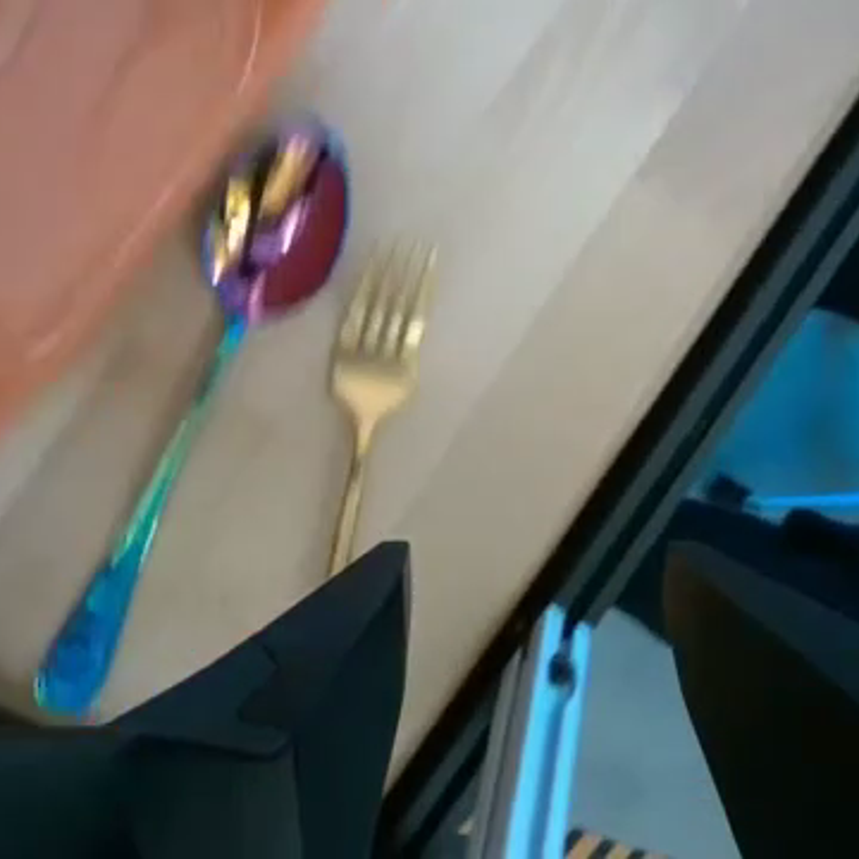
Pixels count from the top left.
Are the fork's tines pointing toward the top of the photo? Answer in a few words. Yes, they point upward.
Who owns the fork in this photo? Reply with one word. Unknown
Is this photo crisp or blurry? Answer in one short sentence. The photo is somewhat blurry.
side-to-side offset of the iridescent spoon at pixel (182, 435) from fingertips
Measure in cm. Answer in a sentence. I'd say 9.0 cm left.
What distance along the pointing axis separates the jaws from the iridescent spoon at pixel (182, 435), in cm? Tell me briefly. Approximately 10.7 cm.
